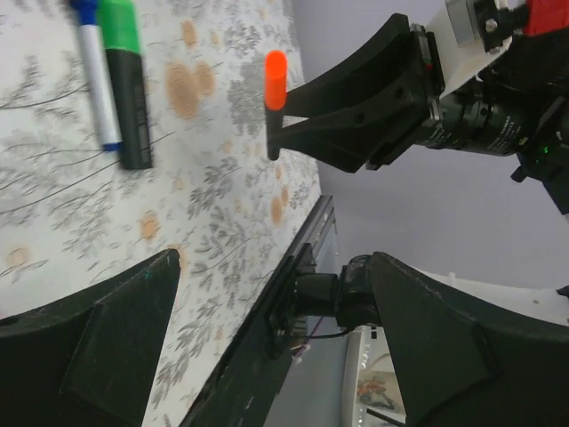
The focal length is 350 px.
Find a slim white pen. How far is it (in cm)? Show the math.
Pixel: (90, 31)
Endpoints: (87, 76), (109, 72)
Size in the image = sqrt((109 - 87)^2 + (76 - 72)^2) = 22 px
True size: about 1.3 cm
Depth = focal length * true size / size in the image = 350 * 1.3 / 22 = 20.7 cm
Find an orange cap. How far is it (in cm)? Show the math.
Pixel: (276, 62)
Endpoints: (276, 50), (276, 109)
Size in the image = 109 - 50 = 59 px
True size: about 4.2 cm
Depth = focal length * true size / size in the image = 350 * 4.2 / 59 = 24.9 cm
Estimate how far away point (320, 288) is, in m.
0.482
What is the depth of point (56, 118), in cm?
18.5
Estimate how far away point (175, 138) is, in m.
0.278
